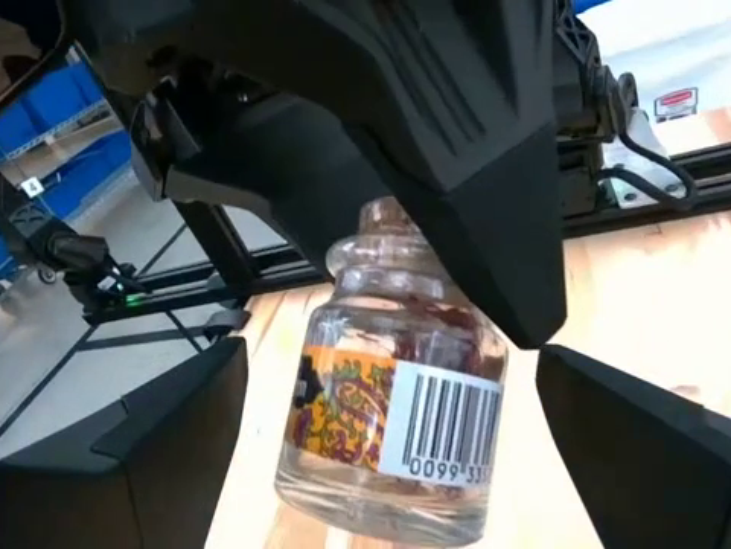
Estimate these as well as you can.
**Quick one: the spot at pixel (252, 66) nearer the lens than the spot at pixel (663, 41)? Reply YES or NO.**
YES

**From this vantage point, how far off is the spot at pixel (93, 194)? Tell me briefly.**
I'd say 357.6 cm.

**Report the point-to-point distance between the spot at pixel (131, 375) and the spot at pixel (663, 41). Tell me briefly.**
Best guess: 214.1 cm.

